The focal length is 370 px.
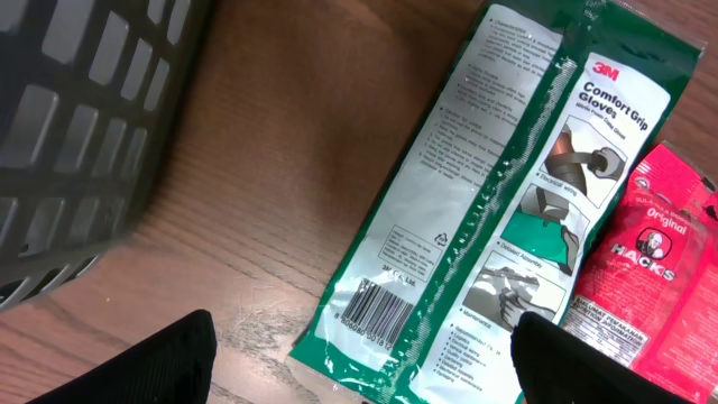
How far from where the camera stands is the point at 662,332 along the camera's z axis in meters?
0.208

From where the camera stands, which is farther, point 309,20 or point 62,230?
point 309,20

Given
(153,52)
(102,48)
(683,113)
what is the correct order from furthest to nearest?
(683,113)
(153,52)
(102,48)

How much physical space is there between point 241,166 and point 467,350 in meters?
0.183

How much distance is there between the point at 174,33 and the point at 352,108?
0.108m

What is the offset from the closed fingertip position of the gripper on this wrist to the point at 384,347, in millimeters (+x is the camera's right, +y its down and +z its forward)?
(15, 55, 128)

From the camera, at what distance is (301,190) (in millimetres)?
237

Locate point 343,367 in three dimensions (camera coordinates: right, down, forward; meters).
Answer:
(-0.011, 0.102, 0.225)

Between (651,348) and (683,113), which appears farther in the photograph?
(683,113)

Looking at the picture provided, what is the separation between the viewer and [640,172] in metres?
0.226

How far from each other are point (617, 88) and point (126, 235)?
31.5 centimetres

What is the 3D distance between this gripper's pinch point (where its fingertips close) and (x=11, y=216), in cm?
12.3

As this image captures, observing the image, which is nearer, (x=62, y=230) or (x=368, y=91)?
(x=62, y=230)

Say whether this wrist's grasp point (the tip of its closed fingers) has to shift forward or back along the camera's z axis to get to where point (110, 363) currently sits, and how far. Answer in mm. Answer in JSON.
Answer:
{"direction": "back", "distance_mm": 29}

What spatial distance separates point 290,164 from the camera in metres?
0.238

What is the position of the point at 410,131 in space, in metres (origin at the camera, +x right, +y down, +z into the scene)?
(0.032, -0.047, 0.240)

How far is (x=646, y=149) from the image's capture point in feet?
0.763

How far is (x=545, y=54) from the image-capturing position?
0.228 metres

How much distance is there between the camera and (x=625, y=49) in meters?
0.230

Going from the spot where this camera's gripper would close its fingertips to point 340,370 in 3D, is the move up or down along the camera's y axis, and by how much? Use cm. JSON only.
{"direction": "down", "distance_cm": 7.1}

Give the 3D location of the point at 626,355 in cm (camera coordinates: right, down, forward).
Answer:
(15.3, 8.8, 20.8)

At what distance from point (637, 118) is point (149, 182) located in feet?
1.014

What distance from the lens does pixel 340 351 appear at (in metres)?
0.224

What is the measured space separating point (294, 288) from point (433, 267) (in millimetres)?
90

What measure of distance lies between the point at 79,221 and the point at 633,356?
29.7 centimetres

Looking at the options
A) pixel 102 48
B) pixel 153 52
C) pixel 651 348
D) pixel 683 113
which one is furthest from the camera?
pixel 683 113

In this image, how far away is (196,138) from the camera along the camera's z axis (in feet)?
0.775
